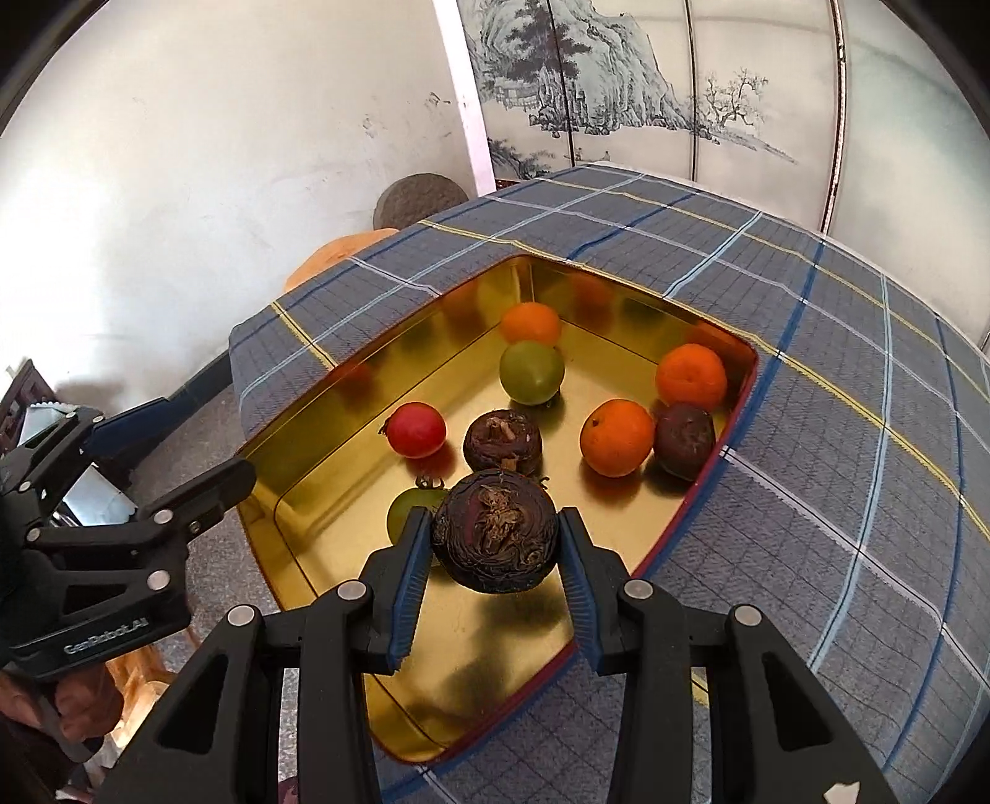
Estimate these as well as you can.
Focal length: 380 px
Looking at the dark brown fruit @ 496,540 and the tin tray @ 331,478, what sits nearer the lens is the dark brown fruit.
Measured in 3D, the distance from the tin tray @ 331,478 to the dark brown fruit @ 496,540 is 14.4 centimetres.
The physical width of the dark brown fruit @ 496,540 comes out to 3.7 centimetres.
